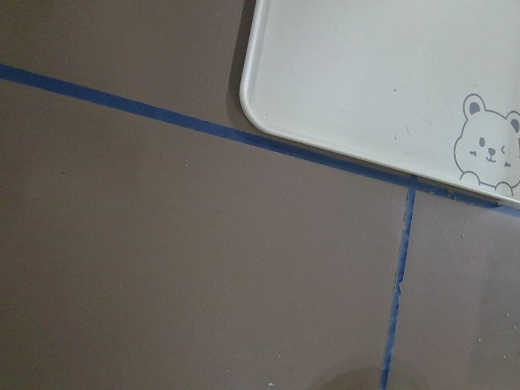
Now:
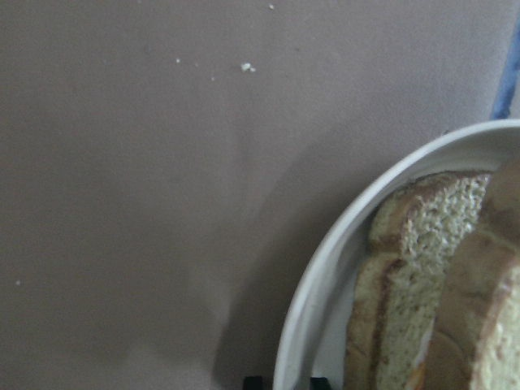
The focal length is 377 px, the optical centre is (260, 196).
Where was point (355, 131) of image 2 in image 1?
out of view
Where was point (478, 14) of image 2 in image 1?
[371, 328]
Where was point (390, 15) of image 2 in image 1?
[330, 343]
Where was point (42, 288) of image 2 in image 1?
out of view
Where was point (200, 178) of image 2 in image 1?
out of view
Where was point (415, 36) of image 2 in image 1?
[342, 348]
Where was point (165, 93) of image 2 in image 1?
out of view
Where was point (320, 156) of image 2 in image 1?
out of view
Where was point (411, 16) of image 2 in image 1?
[339, 340]
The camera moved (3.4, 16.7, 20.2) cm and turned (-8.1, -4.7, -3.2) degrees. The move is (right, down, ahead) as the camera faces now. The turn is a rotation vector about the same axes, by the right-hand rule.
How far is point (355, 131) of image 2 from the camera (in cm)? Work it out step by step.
Match in image 1: out of view, so can't triangulate
Estimated depth ≈ 16.1 cm
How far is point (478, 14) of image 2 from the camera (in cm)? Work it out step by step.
Match in image 1: (371, 328)
Lens distortion: small
With the camera's turn undone = (371, 328) rotated by (8.1, 4.7, 3.2) degrees = (394, 280)
Shift in y = 280 - 14 = 266 px
Pixels from centre = 280 - 196 = 84 px
Depth = (focal length · move down - pixels from centre · move ahead) / shift = (377 · 16.7 - 84 · 20.2) / 266 = (6295.9 - 1696.8) / 266 = 4599.1 / 266 = 17.3 cm
